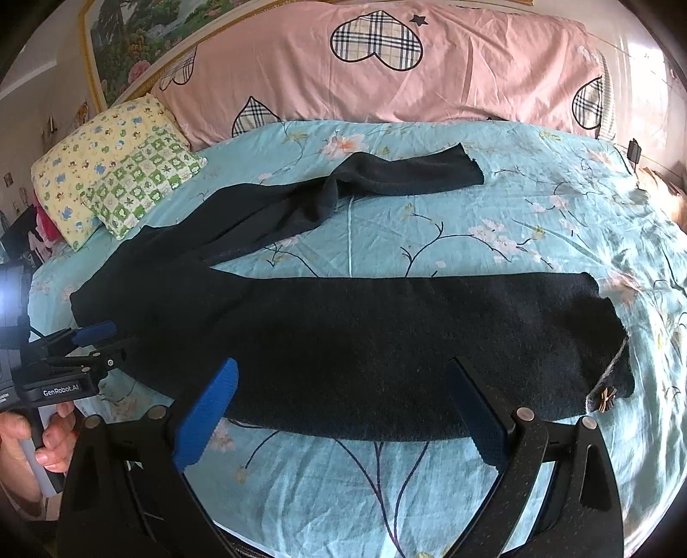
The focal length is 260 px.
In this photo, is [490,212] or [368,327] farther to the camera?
[490,212]

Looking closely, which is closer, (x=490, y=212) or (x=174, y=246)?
(x=490, y=212)

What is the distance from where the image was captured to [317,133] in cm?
52.9

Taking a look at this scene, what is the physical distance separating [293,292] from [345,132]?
0.44m

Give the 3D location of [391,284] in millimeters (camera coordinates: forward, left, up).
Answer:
(190, -37, 0)

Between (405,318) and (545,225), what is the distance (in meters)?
0.19

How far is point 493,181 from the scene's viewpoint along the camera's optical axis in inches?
11.14

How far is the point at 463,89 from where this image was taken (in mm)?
411

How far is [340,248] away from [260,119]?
0.56m

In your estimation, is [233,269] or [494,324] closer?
[494,324]

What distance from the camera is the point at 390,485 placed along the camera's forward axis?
9.9 cm

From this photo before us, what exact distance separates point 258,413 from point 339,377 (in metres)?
0.06

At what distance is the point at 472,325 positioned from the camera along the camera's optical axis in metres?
0.15

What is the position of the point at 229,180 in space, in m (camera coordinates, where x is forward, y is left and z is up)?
(0.500, 0.239, 0.222)

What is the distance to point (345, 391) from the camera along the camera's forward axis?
142 millimetres

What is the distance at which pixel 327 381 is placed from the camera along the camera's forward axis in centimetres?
14.9

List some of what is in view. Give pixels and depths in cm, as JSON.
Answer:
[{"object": "pants", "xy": [387, 344], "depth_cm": 15.7}, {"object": "pink pillow", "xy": [429, 68], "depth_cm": 41.6}]

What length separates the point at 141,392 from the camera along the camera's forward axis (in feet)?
0.63
